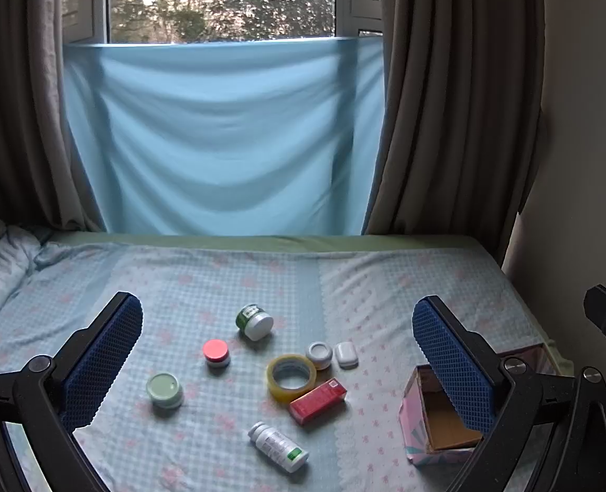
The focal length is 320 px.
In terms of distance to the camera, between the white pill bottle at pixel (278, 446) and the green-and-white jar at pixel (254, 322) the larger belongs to the green-and-white jar.
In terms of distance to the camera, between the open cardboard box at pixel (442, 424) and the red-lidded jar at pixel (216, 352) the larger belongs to the red-lidded jar.
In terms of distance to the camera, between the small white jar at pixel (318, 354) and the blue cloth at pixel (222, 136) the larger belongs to the blue cloth.
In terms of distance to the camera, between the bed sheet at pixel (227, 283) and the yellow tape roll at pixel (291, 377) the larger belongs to the bed sheet.
